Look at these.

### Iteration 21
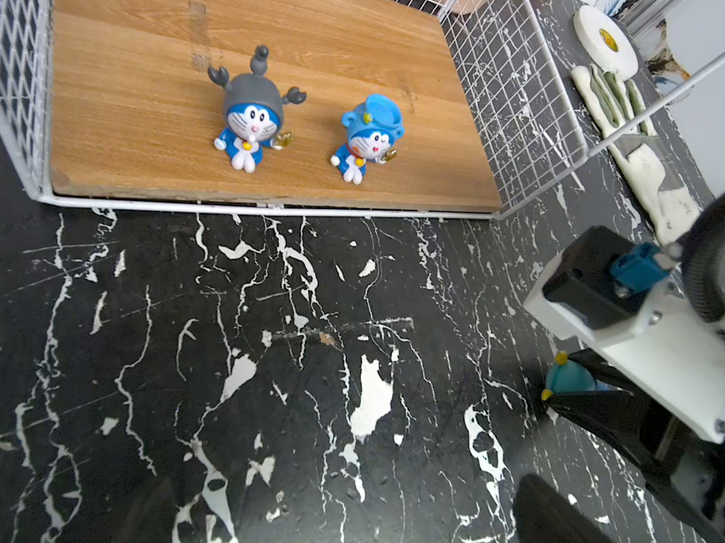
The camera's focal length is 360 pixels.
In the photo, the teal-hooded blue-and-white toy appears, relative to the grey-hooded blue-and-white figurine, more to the right.
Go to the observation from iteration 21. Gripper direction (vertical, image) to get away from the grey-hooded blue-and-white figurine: down.
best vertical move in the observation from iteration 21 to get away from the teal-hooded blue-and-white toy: down

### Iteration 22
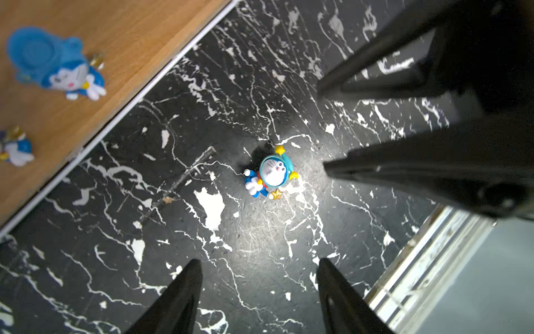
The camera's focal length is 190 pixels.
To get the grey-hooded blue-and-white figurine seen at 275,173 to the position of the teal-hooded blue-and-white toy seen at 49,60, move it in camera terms 13 cm to the left, 6 cm up and 6 cm back.
